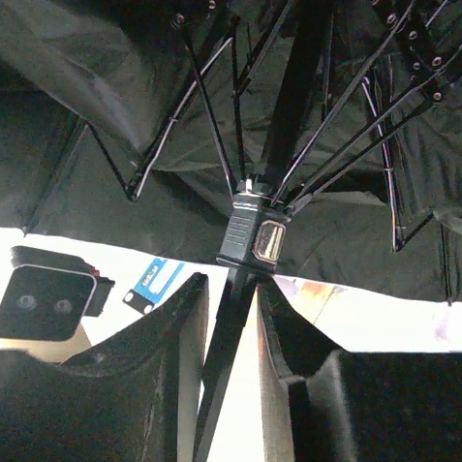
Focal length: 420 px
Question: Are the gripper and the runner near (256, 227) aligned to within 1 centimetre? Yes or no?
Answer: No

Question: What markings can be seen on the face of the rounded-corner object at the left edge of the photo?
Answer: It has two round marks side by side.

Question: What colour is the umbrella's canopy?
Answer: The umbrella's canopy is black.

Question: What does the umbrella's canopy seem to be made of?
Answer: Thin woven fabric

